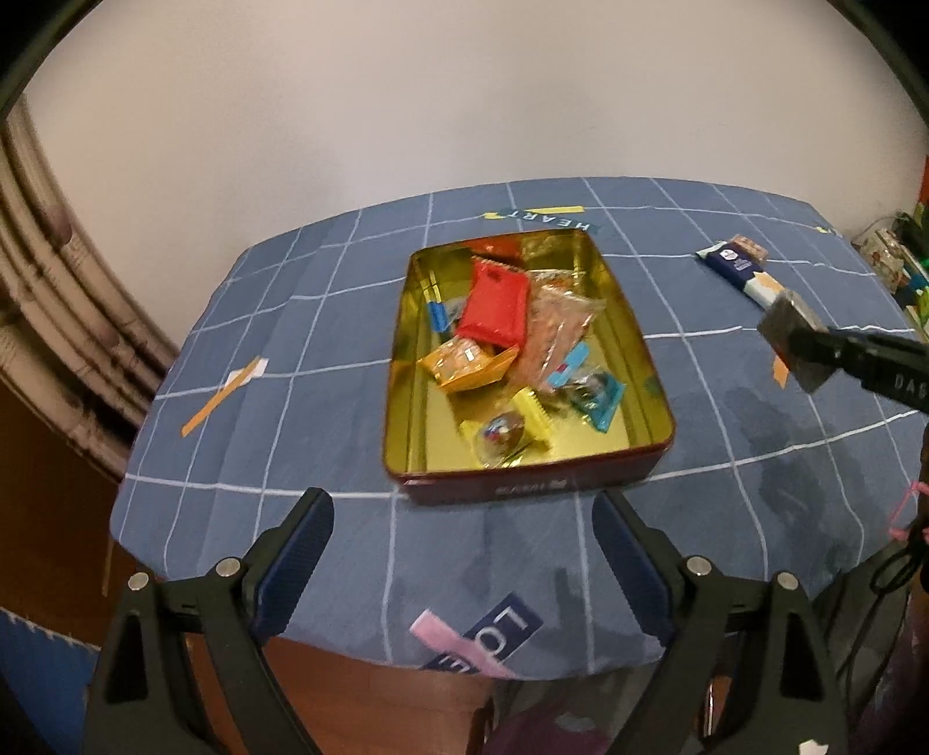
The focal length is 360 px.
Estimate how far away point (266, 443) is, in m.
0.292
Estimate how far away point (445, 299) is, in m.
0.349
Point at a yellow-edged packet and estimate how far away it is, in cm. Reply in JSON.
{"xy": [459, 365], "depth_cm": 26.1}
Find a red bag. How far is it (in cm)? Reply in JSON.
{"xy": [494, 308], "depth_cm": 29.5}
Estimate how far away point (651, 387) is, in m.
0.209
